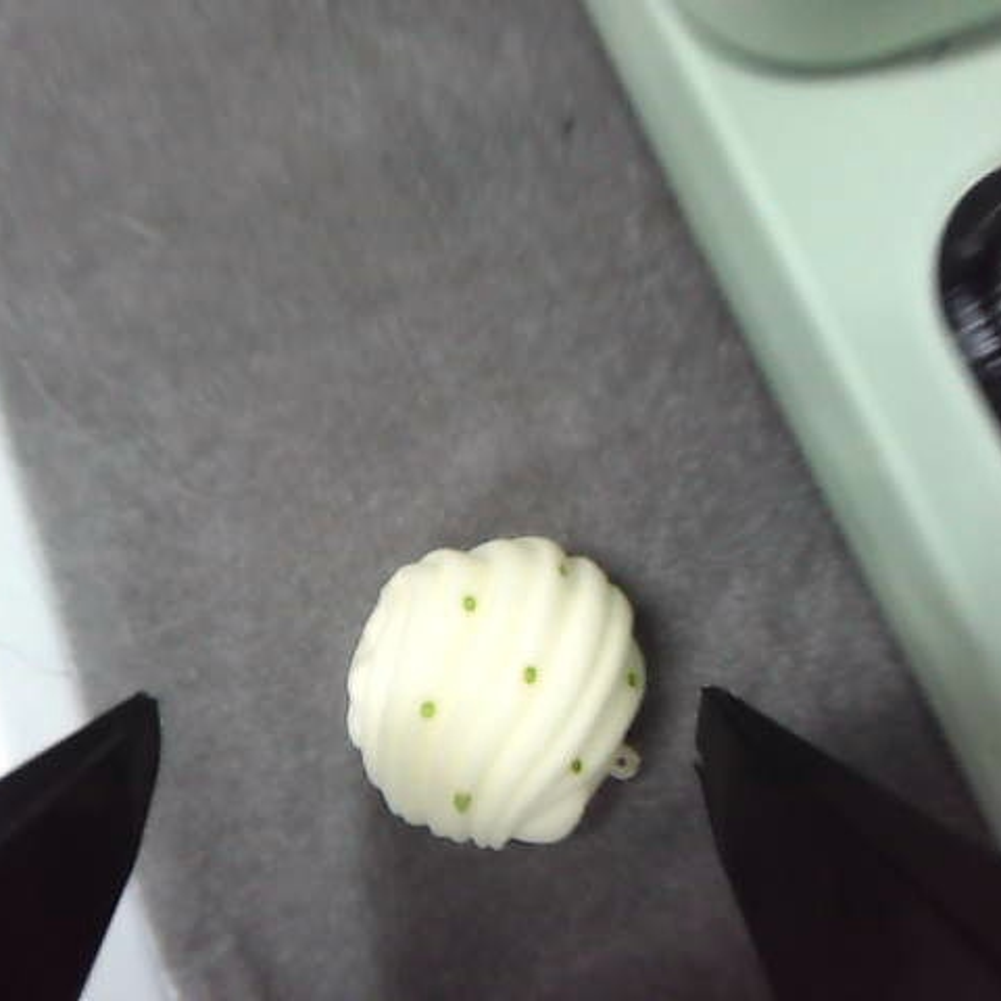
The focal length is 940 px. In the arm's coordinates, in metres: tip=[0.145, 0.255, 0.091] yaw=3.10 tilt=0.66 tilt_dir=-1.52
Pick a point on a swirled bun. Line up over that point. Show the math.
Swirled bun: at (499, 691)
Spot straight below the gripper: (445, 733)
Offset right in the picture ≈ 0.009 m
Offset up in the picture ≈ 0.006 m
Picture right, in the arm's axes = (cos(yaw), sin(yaw)) = (cos(3.10), sin(3.10)) = (-0.999, 0.042)
Picture up, in the arm's axes = (-sin(yaw), cos(yaw)) = (-0.042, -0.999)
Move = offset right · picture right + offset up · picture up = 0.009 · (-0.999, 0.042) + 0.006 · (-0.042, -0.999) = (-0.009, -0.006) m
Goal = tip + move = (0.145, 0.255) + (-0.009, -0.006) = (0.136, 0.249) m
Length of the move = √((-0.009)² + (-0.006)²) = 0.011 m
Already lined up (within 0.02 m)? 0.011 < 0.02, so yes
